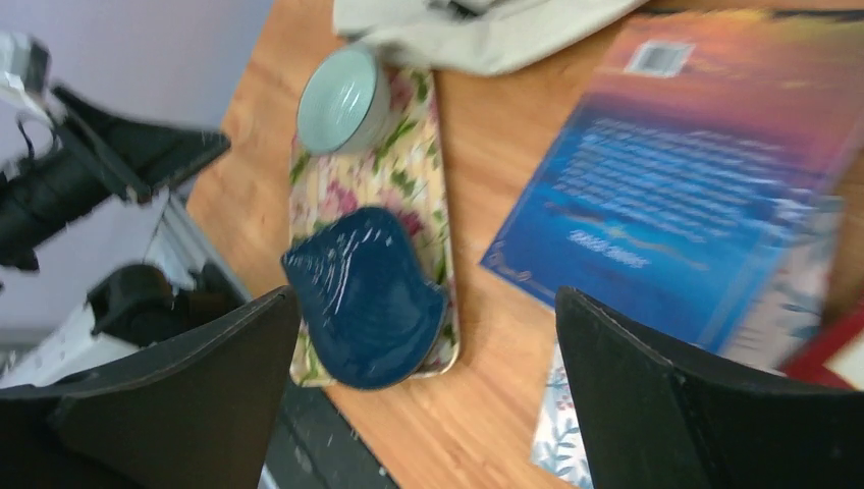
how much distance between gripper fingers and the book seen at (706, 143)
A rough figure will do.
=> 8 inches
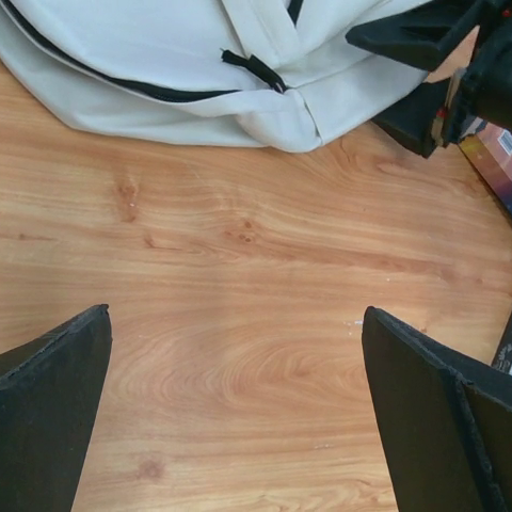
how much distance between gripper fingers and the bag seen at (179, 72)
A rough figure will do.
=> 7 inches
